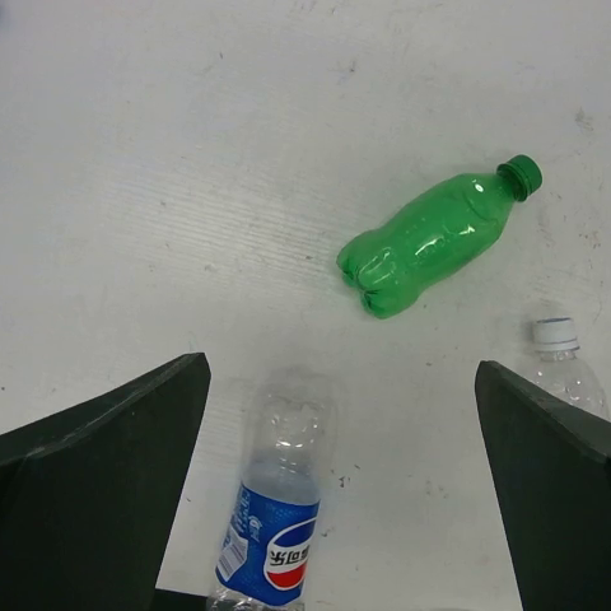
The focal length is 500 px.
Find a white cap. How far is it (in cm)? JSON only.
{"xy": [555, 334], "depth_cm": 37.6}
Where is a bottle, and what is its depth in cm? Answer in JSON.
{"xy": [453, 222], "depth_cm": 33.5}
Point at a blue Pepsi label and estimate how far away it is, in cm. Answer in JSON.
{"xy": [266, 544], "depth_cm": 32.7}
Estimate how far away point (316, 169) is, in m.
0.374
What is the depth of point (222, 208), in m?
0.364
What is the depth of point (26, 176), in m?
0.341
